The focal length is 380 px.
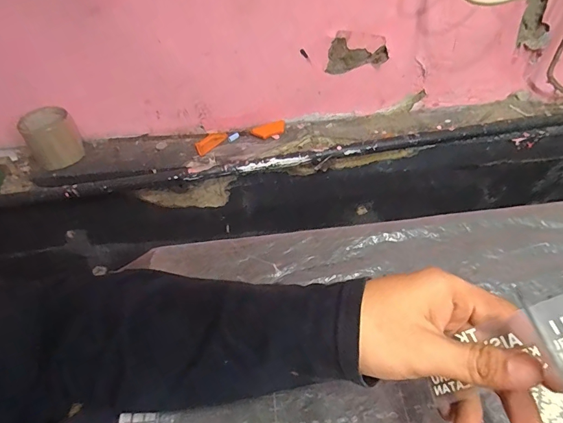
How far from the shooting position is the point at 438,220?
42.6cm

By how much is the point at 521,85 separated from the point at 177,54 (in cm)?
68.8

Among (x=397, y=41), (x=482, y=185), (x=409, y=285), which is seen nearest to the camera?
(x=409, y=285)

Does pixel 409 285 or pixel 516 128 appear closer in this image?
pixel 409 285

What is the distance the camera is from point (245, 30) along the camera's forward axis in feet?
2.181

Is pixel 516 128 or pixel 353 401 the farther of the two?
pixel 516 128

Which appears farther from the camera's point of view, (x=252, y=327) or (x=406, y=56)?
(x=406, y=56)

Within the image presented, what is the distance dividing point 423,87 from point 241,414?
0.691 metres

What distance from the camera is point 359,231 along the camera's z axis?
1.394 ft

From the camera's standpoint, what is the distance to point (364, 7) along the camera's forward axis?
651 millimetres

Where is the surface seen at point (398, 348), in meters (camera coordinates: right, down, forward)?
(0.065, 0.076, 0.213)

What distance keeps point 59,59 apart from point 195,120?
11.43 inches

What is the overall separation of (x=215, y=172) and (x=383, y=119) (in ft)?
1.190

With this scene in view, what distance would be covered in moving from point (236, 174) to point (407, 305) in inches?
22.30

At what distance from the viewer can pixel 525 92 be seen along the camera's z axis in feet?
2.603

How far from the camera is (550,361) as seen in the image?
0.209 m

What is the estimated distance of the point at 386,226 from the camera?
0.426m

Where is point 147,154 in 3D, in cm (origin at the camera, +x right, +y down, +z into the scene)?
(-27.1, -11.5, 77.1)

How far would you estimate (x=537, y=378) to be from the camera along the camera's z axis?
0.657 feet

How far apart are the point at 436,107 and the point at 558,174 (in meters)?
0.287

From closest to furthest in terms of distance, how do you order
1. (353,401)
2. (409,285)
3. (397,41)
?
(409,285)
(353,401)
(397,41)

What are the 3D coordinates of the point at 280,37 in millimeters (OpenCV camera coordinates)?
(-2, -306, 674)

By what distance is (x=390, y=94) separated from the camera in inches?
30.36
